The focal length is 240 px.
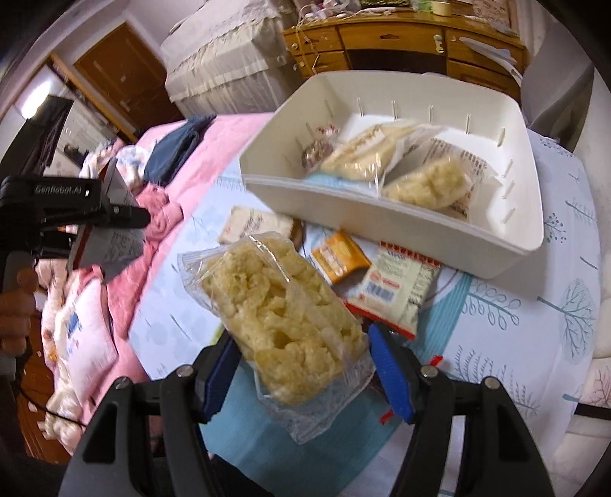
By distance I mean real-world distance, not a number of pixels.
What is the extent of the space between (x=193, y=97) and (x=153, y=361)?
2167mm

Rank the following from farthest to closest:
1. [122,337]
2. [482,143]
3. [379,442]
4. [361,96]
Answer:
[122,337], [361,96], [482,143], [379,442]

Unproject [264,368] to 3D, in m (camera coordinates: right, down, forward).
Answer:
(-0.016, 0.041, 0.083)

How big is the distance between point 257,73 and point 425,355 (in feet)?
5.148

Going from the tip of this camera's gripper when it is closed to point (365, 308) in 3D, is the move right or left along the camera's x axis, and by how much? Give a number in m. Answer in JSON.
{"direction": "right", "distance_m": 0.051}

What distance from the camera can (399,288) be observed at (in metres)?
0.199

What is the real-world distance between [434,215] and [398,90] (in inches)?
10.04

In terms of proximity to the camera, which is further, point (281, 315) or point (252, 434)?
point (252, 434)

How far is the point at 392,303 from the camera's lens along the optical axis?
0.193 meters

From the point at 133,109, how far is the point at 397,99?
3.291 metres

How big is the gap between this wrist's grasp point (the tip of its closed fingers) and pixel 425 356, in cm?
13.3

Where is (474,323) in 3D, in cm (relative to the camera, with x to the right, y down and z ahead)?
(16.2, 5.8, 17.7)

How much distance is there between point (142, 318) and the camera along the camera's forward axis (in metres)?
0.345

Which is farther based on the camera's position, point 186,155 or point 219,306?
point 186,155

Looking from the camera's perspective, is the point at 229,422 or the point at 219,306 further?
the point at 229,422

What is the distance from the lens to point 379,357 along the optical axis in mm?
96

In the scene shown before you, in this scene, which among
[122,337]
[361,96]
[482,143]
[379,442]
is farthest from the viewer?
[122,337]

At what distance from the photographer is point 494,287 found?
18.0 centimetres

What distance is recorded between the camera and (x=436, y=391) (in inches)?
2.36

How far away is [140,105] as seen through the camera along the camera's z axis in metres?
1.889

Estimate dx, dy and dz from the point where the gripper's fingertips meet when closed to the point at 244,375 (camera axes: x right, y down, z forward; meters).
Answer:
(-0.073, 0.094, 0.111)

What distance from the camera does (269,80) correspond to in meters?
1.089

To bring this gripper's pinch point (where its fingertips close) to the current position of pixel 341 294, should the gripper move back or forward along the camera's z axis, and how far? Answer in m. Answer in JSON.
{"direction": "forward", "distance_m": 0.109}

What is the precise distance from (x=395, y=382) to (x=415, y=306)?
0.127 meters

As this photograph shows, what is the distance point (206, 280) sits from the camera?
0.325 feet

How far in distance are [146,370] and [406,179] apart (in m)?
0.453

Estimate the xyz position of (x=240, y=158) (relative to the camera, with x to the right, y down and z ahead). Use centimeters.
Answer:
(-7.9, -12.6, 25.3)
